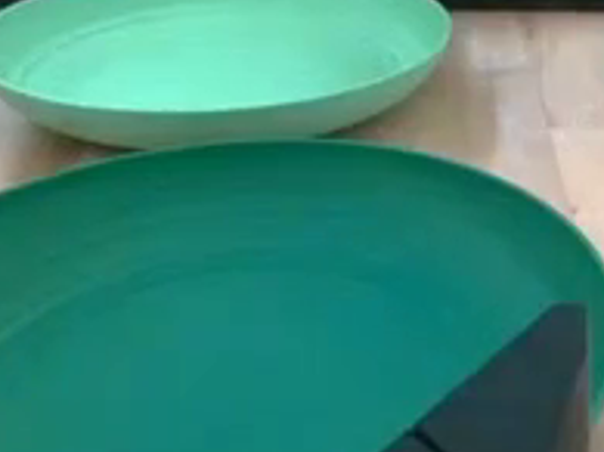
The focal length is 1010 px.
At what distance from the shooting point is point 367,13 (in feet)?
2.08

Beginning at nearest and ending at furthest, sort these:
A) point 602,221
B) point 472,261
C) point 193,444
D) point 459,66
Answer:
1. point 193,444
2. point 472,261
3. point 602,221
4. point 459,66

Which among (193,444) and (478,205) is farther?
(478,205)

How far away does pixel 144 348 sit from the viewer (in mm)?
382

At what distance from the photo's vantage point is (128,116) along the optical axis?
19.01 inches

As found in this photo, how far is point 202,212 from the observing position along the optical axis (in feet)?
1.45

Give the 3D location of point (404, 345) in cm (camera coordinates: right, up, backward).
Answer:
(3.7, -4.3, -36.7)

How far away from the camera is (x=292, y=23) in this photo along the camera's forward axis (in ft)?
2.15

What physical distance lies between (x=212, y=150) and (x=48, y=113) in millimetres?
97

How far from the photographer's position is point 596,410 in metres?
0.28

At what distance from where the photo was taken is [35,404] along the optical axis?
359 mm

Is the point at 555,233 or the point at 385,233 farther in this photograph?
the point at 385,233

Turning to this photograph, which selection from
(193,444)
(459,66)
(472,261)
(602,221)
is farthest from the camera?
(459,66)

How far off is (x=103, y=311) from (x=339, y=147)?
114 millimetres

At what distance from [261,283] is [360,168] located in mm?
65

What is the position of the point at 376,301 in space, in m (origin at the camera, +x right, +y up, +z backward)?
(0.030, -0.029, -0.393)

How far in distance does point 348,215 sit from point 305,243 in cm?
2.1

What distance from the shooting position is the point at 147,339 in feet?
1.26

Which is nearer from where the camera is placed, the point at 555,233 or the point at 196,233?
the point at 555,233

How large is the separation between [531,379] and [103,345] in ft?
1.04

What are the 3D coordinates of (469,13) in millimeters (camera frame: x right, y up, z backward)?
(119, 153, -717)

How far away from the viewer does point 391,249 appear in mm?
415

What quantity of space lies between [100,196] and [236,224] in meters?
0.05
